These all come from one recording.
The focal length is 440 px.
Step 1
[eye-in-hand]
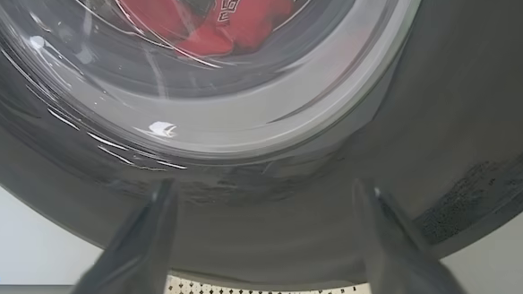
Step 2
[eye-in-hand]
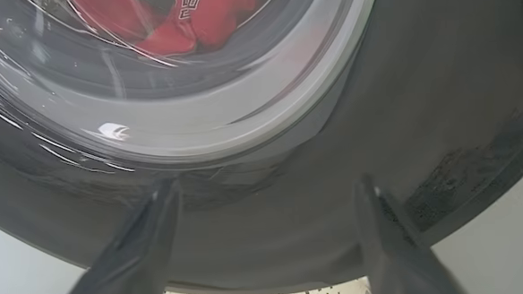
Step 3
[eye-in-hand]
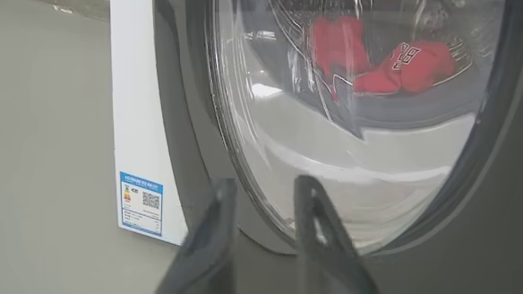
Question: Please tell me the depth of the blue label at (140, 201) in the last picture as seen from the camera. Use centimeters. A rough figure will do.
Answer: 66 centimetres

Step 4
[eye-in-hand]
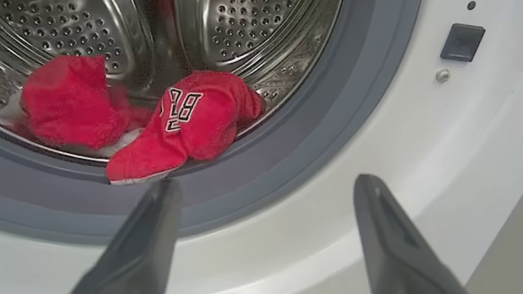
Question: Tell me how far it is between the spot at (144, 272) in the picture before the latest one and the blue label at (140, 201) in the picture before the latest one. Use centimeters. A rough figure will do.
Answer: 11 centimetres

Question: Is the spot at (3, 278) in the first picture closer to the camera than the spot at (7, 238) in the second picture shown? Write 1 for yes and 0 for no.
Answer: 0

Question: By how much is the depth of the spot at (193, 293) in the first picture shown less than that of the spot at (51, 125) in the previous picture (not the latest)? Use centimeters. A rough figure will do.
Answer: 37 centimetres

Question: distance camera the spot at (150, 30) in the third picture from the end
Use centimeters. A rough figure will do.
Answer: 41 centimetres

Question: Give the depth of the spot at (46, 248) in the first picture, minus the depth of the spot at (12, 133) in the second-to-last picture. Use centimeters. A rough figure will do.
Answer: -36 centimetres

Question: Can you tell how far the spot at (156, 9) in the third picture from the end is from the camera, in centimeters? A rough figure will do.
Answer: 41 centimetres

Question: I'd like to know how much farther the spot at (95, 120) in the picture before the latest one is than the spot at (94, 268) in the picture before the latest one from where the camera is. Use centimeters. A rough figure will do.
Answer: 28 centimetres

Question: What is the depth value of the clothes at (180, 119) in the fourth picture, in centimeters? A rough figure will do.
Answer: 33 centimetres

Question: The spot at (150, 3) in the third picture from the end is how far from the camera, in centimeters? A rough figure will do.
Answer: 41 centimetres

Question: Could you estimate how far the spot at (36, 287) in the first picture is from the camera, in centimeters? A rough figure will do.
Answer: 59 centimetres

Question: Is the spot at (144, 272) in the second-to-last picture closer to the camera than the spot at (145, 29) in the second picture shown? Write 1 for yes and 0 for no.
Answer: 0

